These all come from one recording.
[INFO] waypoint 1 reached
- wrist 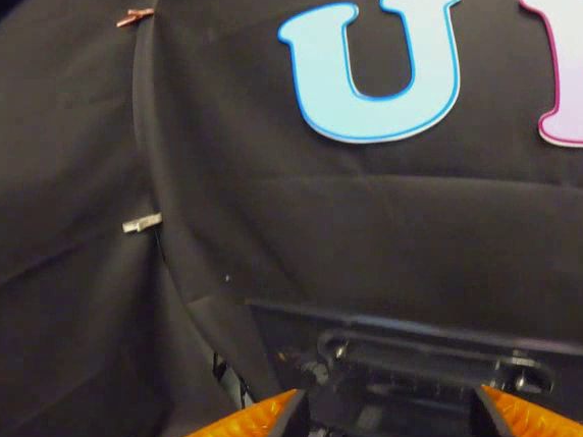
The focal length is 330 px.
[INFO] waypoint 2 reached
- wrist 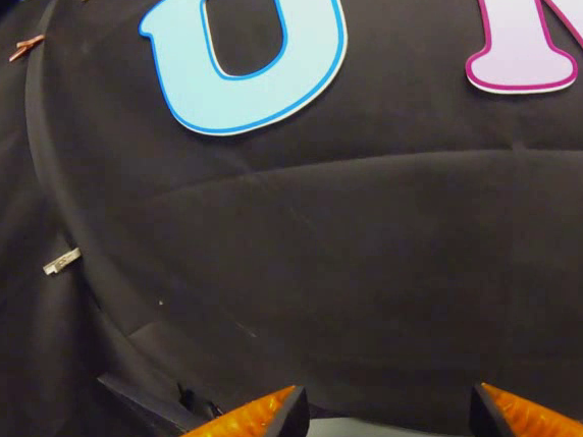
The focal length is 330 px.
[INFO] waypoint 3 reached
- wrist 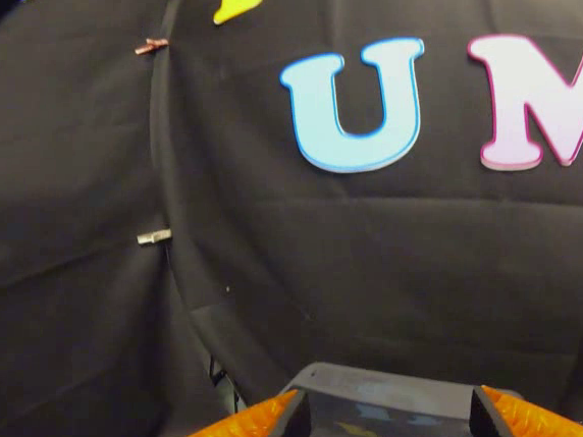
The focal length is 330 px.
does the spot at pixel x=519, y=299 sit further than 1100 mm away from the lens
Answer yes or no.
No
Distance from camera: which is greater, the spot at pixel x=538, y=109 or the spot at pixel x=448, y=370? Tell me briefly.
The spot at pixel x=448, y=370, I'd say.
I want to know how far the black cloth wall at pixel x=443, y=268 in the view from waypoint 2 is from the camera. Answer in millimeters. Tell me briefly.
It's 383 mm away.
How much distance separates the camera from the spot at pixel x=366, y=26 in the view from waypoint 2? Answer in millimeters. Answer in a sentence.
The spot at pixel x=366, y=26 in the view from waypoint 2 sits about 303 mm away.
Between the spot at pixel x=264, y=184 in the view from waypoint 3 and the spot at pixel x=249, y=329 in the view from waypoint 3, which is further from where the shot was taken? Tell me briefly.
the spot at pixel x=249, y=329 in the view from waypoint 3
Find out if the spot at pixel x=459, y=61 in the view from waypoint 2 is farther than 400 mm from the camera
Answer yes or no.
No
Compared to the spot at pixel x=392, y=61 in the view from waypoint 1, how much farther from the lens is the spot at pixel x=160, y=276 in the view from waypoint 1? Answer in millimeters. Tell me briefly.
About 459 mm.
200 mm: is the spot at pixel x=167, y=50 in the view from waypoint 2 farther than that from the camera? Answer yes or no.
Yes
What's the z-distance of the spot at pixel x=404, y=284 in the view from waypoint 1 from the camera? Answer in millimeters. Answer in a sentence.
The camera is 579 mm from the spot at pixel x=404, y=284 in the view from waypoint 1.
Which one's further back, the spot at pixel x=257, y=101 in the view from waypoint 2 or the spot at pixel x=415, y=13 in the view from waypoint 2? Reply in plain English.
Farther: the spot at pixel x=257, y=101 in the view from waypoint 2
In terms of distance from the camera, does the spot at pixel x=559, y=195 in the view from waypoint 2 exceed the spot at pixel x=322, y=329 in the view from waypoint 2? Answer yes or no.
No
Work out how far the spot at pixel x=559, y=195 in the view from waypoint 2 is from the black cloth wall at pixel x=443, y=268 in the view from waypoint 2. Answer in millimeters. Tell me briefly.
They're about 180 mm apart.
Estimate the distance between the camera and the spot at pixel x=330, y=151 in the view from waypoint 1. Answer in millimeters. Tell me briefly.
Around 583 mm.
